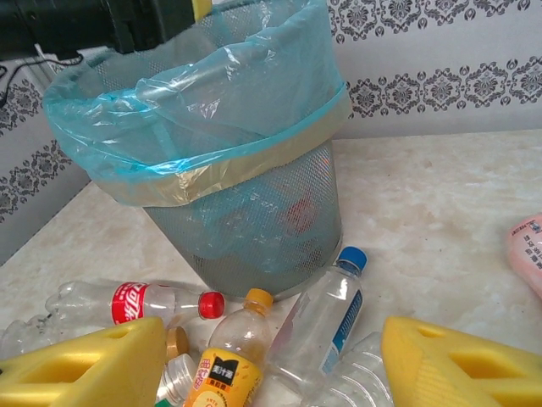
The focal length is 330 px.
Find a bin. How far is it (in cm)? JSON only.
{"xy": [255, 213], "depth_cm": 30.5}
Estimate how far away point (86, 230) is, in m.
0.641
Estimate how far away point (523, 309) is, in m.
0.320
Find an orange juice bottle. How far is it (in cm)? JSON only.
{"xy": [233, 357], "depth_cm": 30.3}
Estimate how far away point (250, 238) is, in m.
0.327
